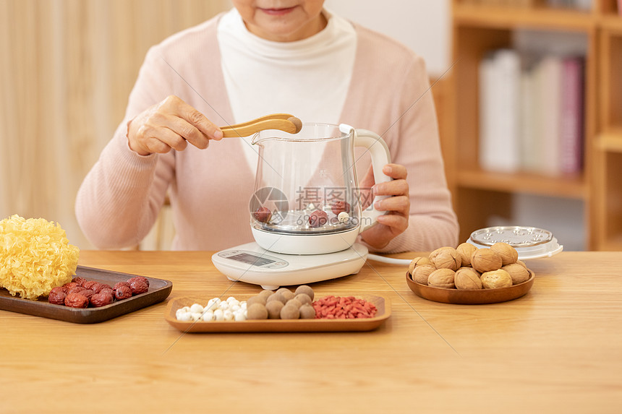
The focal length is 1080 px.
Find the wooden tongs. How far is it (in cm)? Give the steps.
Position in the image: (264, 124)
Endpoints: (222, 131), (301, 122)
Size in the image = sqrt((301 - 222)^2 + (131 - 122)^2) = 80 px
True size ≈ 10.7 cm
Distance from the camera = focal length * true size / size in the image = 1080 * 10.7 / 80 = 144.4 cm
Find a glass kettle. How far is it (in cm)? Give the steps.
Position in the image: (313, 188)
Endpoints: (267, 249), (359, 129)
Size in the image = sqrt((359 - 267)^2 + (249 - 129)^2) = 151 px
True size ≈ 20.4 cm
Distance from the camera = focal length * true size / size in the image = 1080 * 20.4 / 151 = 145.9 cm
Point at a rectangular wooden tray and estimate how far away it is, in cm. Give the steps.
Position in the image: (277, 323)
Endpoints: (166, 321), (390, 314)
Size in the image = sqrt((390 - 166)^2 + (321 - 314)^2) = 224 px
True size ≈ 26.3 cm
Distance from the camera = focal length * true size / size in the image = 1080 * 26.3 / 224 = 126.8 cm
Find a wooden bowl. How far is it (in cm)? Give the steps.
Position in the image: (469, 295)
Endpoints: (410, 289), (529, 290)
Size in the image = sqrt((529 - 410)^2 + (290 - 289)^2) = 119 px
True size ≈ 14.9 cm
Distance from the camera = focal length * true size / size in the image = 1080 * 14.9 / 119 = 135.2 cm
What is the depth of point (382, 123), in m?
1.899
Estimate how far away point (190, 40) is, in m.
1.912
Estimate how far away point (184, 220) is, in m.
1.914
